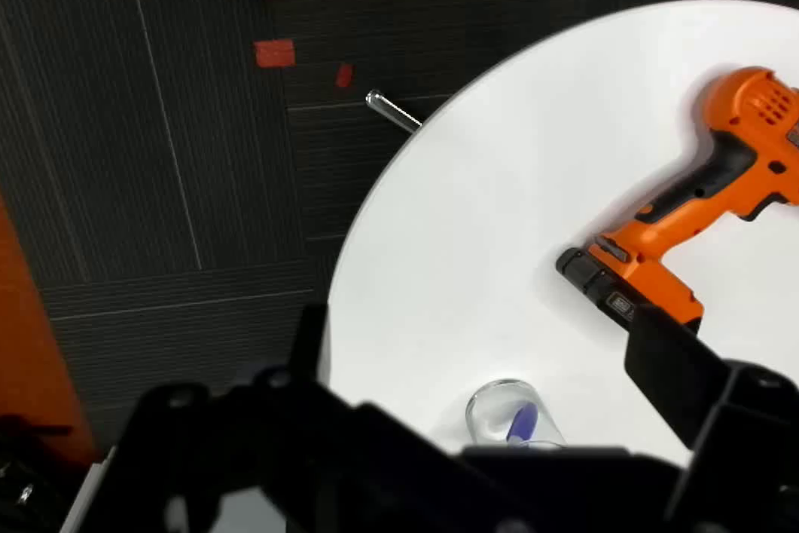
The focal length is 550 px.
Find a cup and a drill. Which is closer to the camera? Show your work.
Cup: at (487, 414), depth ≈ 53.3 cm
Drill: at (669, 223), depth ≈ 42.5 cm
Comparison: 42.5 < 53.3
Closer: drill
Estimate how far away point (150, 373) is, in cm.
129.1
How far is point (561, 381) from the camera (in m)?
0.554
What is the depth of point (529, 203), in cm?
46.4
